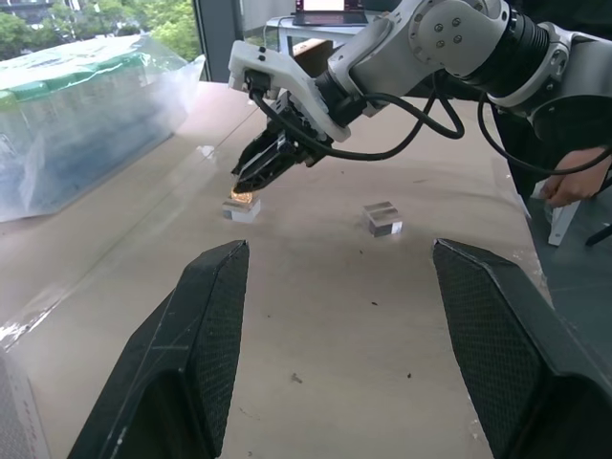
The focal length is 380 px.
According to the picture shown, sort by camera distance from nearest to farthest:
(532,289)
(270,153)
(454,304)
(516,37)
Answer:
(532,289), (454,304), (516,37), (270,153)

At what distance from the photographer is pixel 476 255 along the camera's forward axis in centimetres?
8.2

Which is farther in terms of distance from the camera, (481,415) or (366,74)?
(366,74)

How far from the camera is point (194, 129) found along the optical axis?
56.5cm

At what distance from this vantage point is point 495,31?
0.806 ft

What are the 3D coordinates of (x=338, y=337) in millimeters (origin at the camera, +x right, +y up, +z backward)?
(22, -74, -259)

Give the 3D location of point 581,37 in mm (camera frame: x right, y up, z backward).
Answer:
(199, 139, -270)

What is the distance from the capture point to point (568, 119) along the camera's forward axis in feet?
0.922

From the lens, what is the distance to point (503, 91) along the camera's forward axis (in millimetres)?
282

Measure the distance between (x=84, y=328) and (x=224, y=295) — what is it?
0.254 metres

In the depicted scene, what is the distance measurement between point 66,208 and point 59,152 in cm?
6.0

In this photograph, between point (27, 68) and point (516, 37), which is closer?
point (516, 37)

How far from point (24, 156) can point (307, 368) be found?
1.094ft

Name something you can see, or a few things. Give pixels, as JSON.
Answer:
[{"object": "small clear block", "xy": [240, 208]}]

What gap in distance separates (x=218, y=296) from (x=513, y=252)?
321 mm

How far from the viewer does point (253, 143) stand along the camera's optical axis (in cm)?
33.6

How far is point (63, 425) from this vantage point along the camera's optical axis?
0.698ft

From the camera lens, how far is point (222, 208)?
0.379 metres
